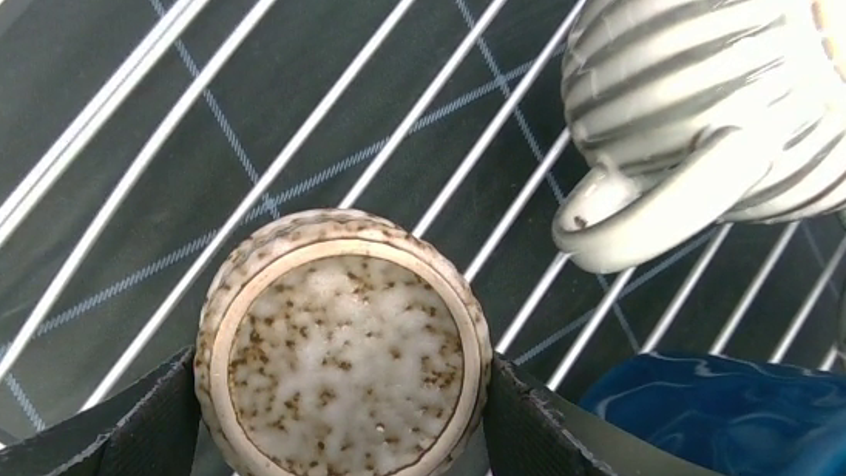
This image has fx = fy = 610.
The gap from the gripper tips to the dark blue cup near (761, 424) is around 104 millimetres.
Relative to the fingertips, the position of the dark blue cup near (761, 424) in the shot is lower.
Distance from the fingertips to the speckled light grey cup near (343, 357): 21 millimetres.
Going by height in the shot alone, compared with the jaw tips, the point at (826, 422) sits lower.
